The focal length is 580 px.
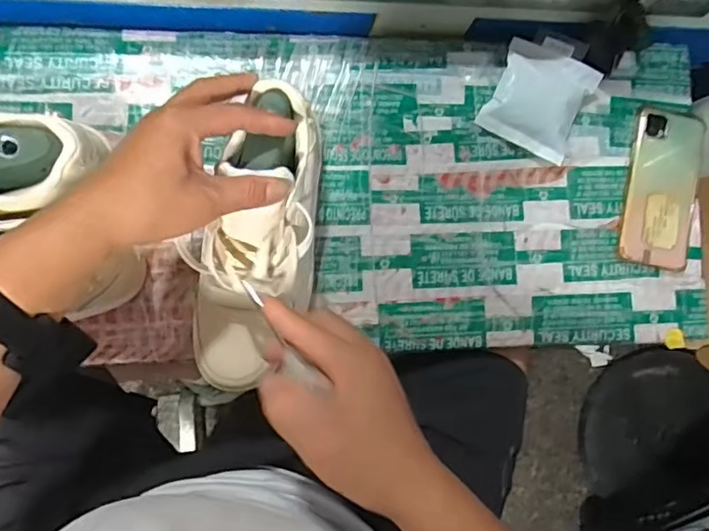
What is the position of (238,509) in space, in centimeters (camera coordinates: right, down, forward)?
(-7.8, 16.4, 38.6)

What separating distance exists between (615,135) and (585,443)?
0.915 meters

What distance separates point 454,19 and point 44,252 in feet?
1.437

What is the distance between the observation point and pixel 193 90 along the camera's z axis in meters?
0.429

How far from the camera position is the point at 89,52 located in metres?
0.544

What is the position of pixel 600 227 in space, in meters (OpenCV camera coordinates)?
(0.258, -0.039, 0.604)

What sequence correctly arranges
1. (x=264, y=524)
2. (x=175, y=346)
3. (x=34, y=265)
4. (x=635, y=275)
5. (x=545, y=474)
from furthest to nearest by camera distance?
1. (x=545, y=474)
2. (x=635, y=275)
3. (x=175, y=346)
4. (x=264, y=524)
5. (x=34, y=265)

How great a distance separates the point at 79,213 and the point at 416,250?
322 millimetres

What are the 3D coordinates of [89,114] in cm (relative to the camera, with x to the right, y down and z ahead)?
(-25.0, -14.2, 54.4)

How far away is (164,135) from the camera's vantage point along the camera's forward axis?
1.244 feet

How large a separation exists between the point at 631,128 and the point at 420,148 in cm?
23.3

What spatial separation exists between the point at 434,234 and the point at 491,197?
0.071 metres

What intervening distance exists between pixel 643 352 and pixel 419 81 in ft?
3.343

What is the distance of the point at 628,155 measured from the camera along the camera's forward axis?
60.9cm

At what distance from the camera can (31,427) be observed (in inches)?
20.70

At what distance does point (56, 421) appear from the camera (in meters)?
0.536

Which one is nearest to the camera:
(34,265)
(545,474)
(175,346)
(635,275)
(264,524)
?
(34,265)

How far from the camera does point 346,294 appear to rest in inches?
22.08

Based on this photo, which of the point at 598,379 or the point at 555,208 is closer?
the point at 555,208

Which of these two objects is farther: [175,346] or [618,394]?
[618,394]

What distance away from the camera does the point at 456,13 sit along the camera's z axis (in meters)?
0.568

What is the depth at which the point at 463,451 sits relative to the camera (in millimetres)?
551

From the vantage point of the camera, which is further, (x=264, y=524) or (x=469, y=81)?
(x=469, y=81)
